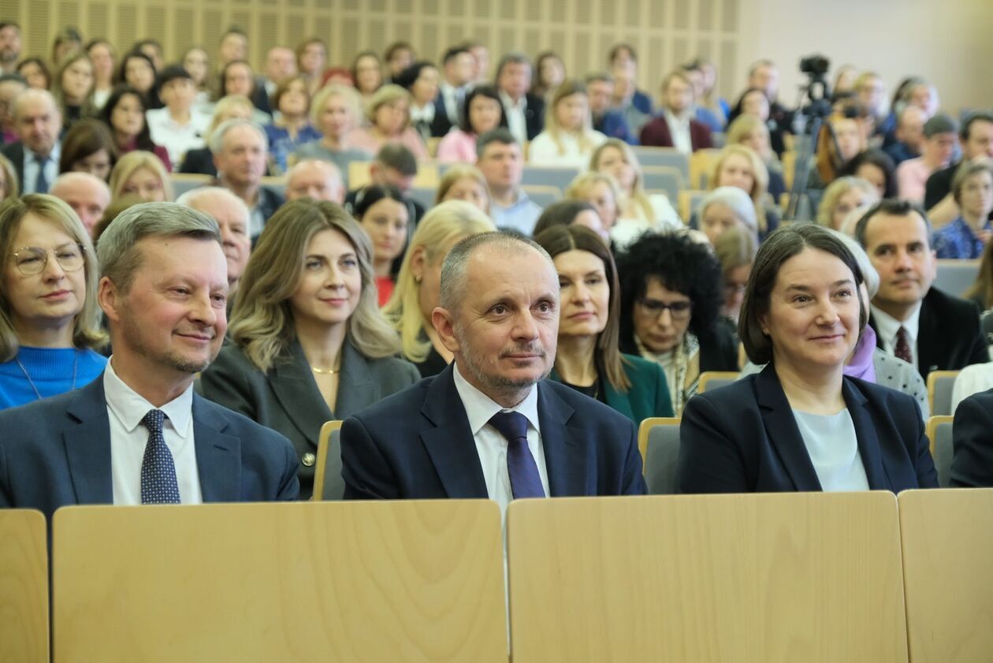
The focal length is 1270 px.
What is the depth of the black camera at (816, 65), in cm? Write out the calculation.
Edges: (799, 65), (830, 65)
Physical size ≈ 18.5 cm
Size in the image = 830 - 799 = 31 px
Distance from the camera = focal length × physical size / size in the image = 1270 × 18.5 / 31 = 757.9 cm
